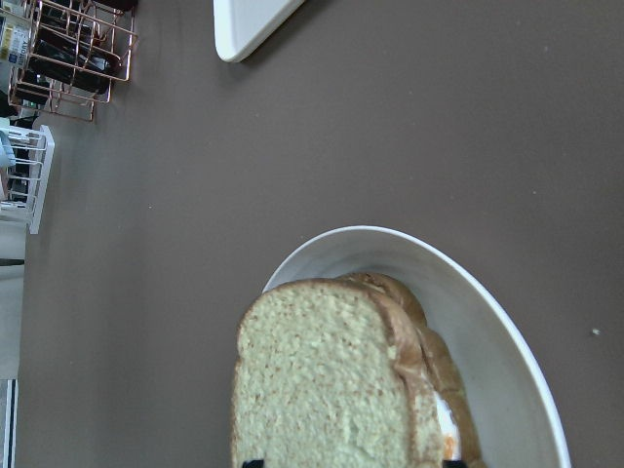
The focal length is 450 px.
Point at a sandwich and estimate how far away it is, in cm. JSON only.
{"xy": [347, 382], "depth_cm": 18.9}
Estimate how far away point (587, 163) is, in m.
0.171
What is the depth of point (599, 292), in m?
0.165
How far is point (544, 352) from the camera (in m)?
0.178
